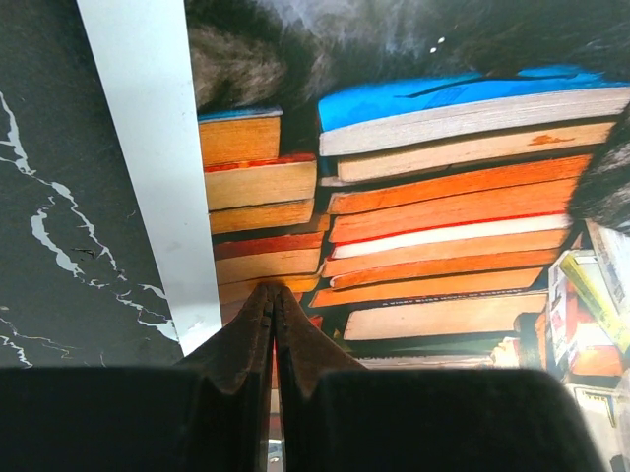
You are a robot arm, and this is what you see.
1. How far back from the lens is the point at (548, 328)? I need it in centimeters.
approx. 18.9 cm
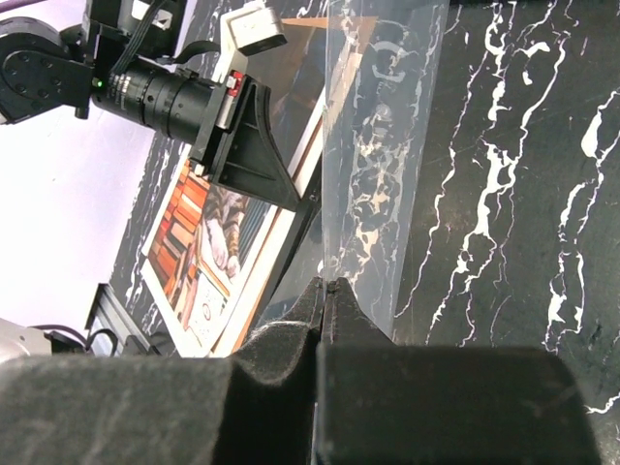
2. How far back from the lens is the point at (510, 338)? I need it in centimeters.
approx. 23.9 cm
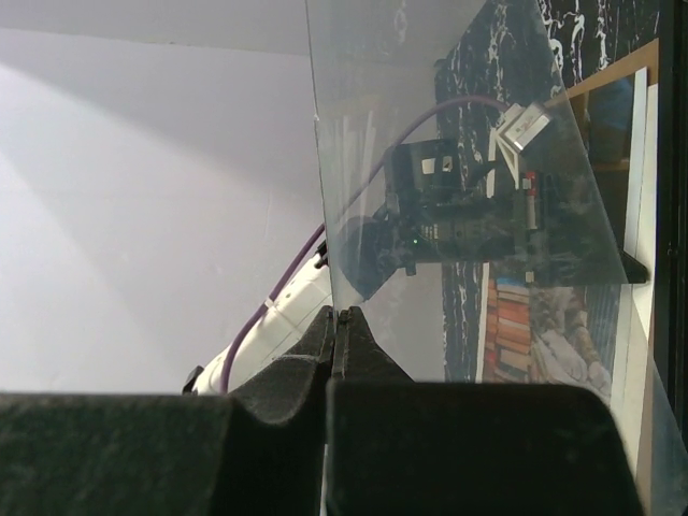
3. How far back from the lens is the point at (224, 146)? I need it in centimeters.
approx. 87.7 cm
